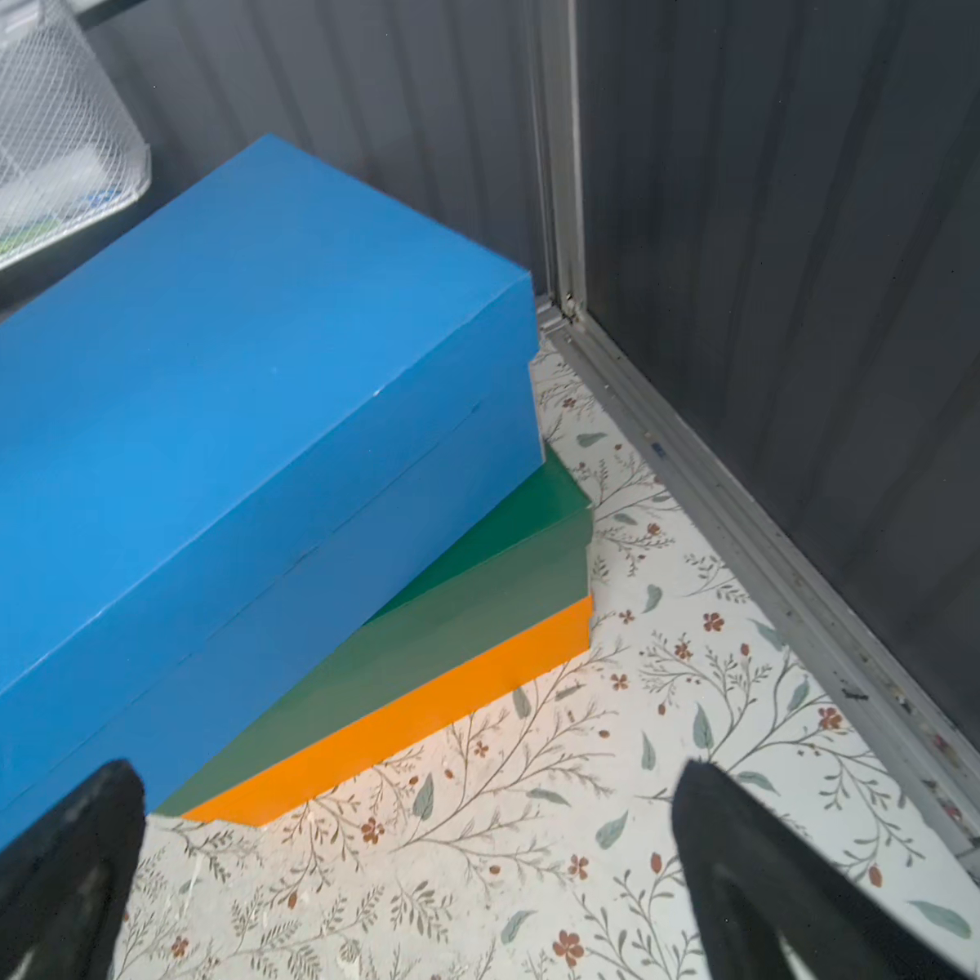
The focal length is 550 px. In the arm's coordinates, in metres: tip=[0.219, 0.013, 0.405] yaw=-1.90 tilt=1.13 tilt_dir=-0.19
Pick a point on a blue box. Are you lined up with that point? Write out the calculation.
Blue box: pixel (109, 528)
Where the gripper would land if it went straight down: (573, 898)
Offset right in the picture ~ -0.134 m
Offset up in the picture ~ 0.095 m
Picture right, in the arm's axes = (cos(yaw), sin(yaw)) = (cos(-1.90), sin(-1.90)) = (-0.323, -0.946)
Picture up, in the arm's axes = (-sin(yaw), cos(yaw)) = (0.946, -0.323)
Move = offset right * picture right + offset up * picture up = -0.134 * (-0.323, -0.946) + 0.095 * (0.946, -0.323) = (0.133, 0.096) m
New position = tip + move = (0.219, 0.013) + (0.133, 0.096) = (0.352, 0.109) m
Distance to move = sqrt(0.133**2 + 0.096**2) = 0.164 m
Lined up (within 0.02 m)? 0.164 >= 0.02, so no
